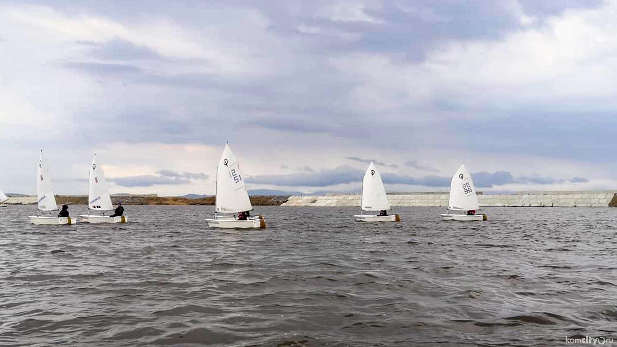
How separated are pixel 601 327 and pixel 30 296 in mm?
16842

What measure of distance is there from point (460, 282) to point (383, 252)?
32.6 feet

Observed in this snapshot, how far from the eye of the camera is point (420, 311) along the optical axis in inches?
510

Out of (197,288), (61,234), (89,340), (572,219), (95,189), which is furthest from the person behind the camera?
(572,219)

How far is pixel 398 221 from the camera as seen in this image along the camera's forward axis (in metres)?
60.0

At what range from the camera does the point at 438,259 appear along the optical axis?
24047mm

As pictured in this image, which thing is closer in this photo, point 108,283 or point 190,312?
point 190,312

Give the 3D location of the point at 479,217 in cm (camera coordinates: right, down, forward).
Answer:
(2255, 586, 6005)

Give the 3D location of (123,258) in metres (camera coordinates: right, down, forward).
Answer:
(-9.81, 4.50, 24.16)

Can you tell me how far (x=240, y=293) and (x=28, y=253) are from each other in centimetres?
1741

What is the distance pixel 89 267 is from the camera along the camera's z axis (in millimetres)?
21001

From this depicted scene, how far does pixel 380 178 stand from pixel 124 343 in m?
49.0

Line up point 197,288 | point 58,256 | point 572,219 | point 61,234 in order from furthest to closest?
point 572,219, point 61,234, point 58,256, point 197,288

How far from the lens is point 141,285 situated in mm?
16680

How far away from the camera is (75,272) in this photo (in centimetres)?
1947

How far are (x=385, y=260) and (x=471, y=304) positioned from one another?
10139mm

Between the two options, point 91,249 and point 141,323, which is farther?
point 91,249

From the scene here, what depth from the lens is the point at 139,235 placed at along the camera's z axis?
128 feet

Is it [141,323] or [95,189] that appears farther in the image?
[95,189]

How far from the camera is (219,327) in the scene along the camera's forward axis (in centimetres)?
1123

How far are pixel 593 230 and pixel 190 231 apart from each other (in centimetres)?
4033

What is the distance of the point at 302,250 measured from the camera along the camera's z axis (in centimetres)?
2875

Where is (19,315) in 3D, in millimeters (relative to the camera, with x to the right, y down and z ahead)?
(-7942, 3906, 12497)
